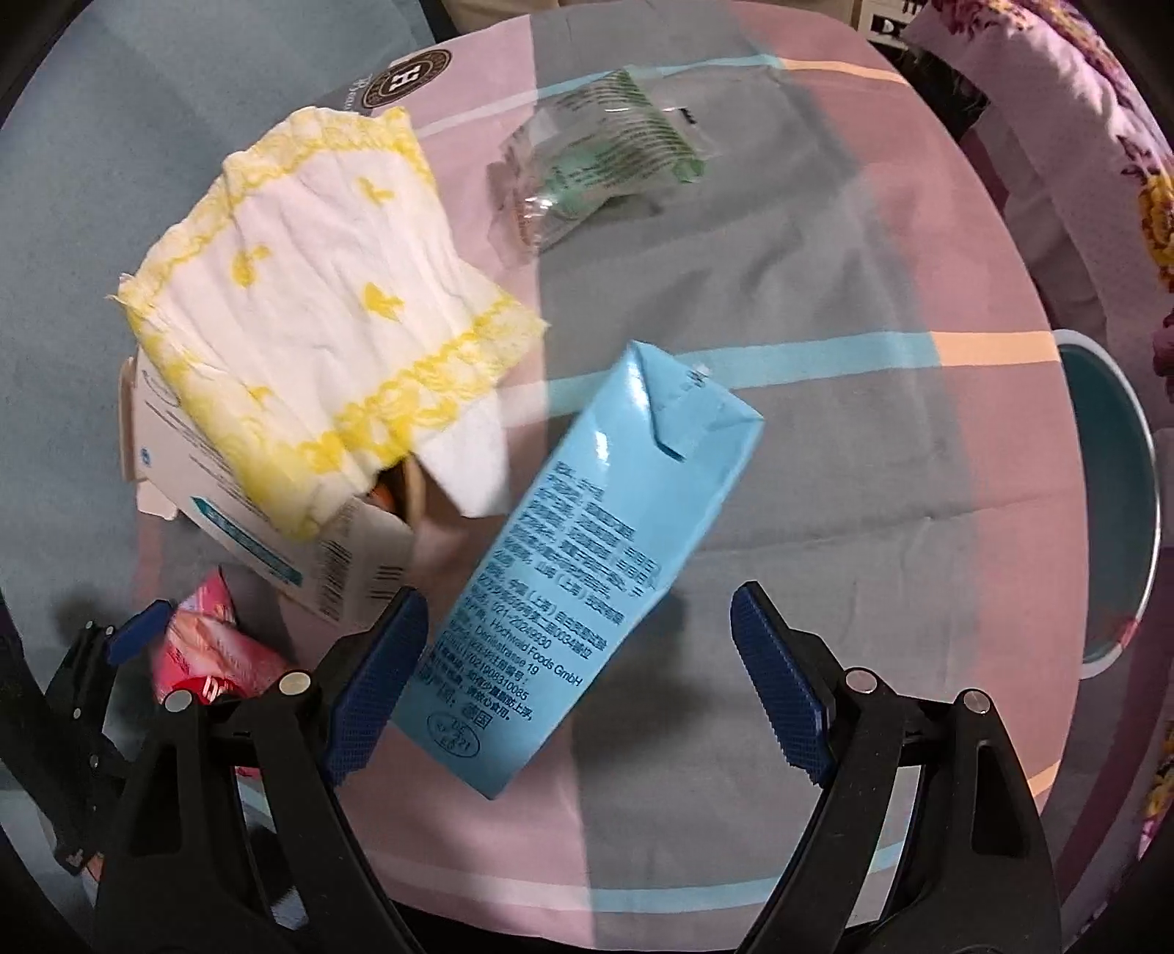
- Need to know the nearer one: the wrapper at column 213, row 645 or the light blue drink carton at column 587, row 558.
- the light blue drink carton
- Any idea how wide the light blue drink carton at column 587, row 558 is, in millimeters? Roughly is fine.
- It's about 38 millimetres across.
